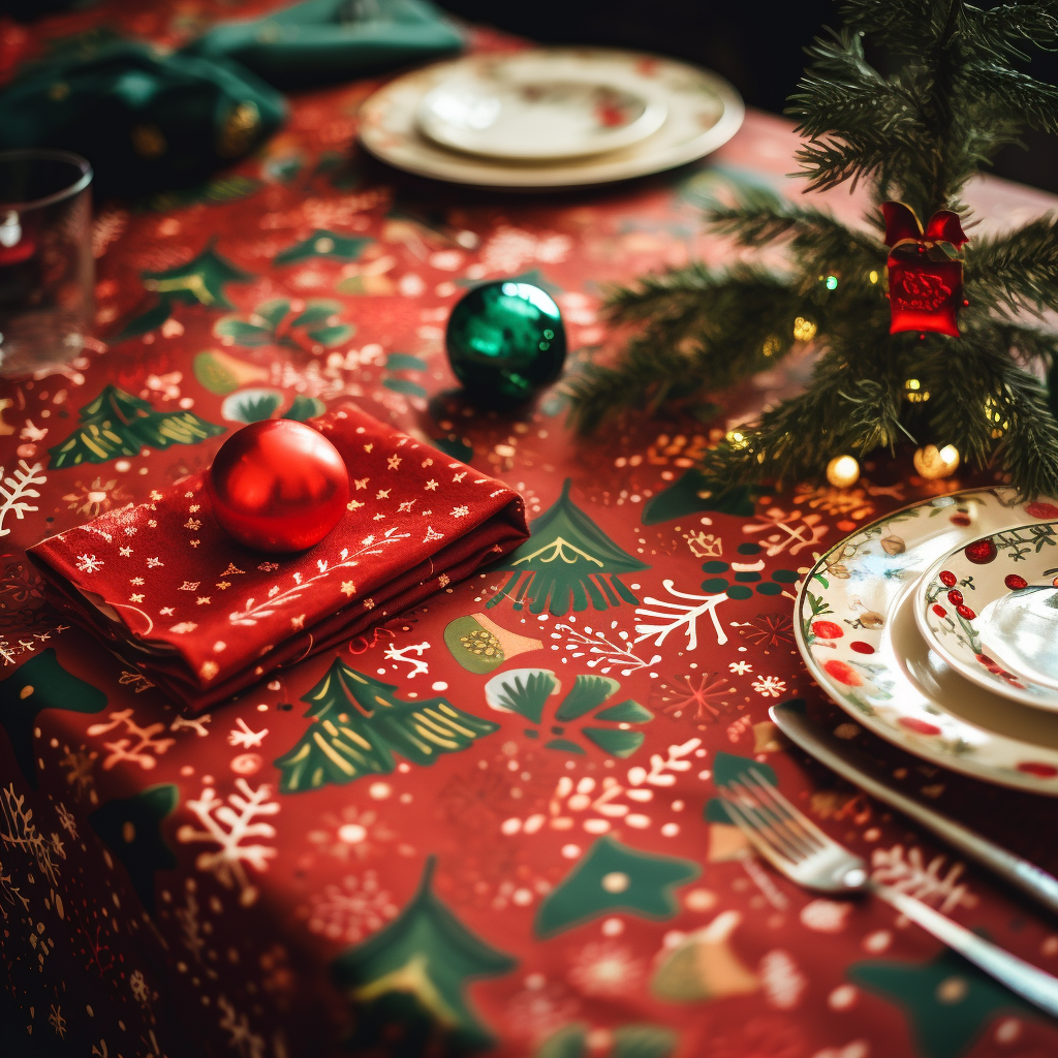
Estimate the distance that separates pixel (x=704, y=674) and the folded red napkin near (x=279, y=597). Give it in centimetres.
17.3 centimetres
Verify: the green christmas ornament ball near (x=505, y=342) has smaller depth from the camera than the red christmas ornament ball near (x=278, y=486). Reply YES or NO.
NO
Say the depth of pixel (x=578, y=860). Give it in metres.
0.527 metres
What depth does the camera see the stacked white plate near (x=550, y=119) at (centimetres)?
101.4 centimetres
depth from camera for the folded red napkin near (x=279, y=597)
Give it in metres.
0.596 metres
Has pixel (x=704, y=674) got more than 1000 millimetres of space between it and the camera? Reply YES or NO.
NO
